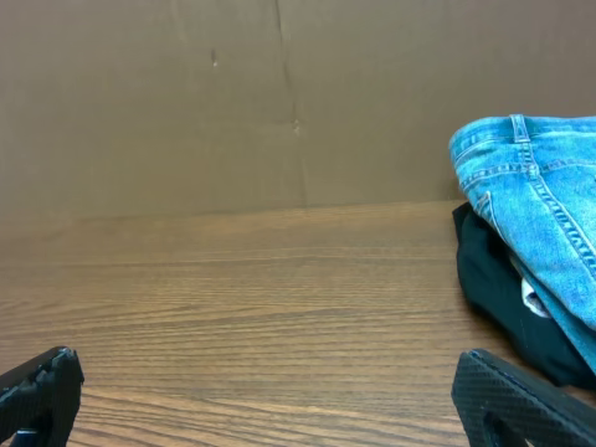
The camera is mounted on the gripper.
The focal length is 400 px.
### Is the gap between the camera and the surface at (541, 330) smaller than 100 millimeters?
No

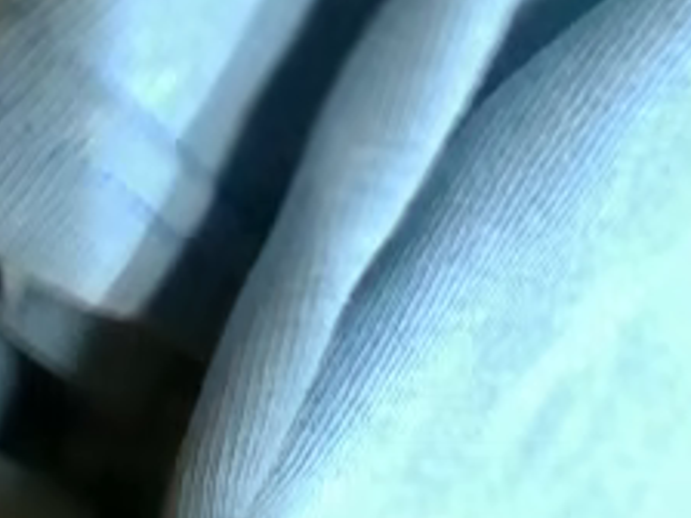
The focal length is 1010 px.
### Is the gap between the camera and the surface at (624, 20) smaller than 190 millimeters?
Yes

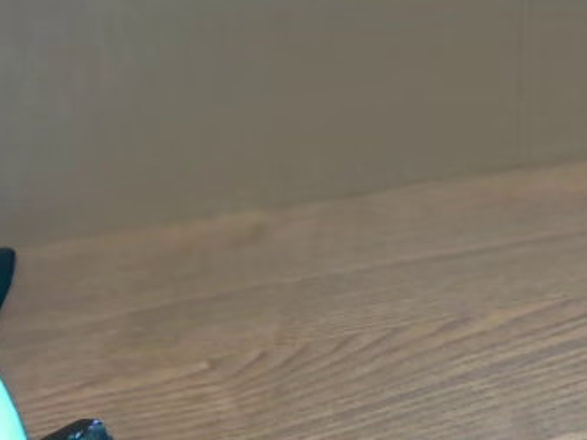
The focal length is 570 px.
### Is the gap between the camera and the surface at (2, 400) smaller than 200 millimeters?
No

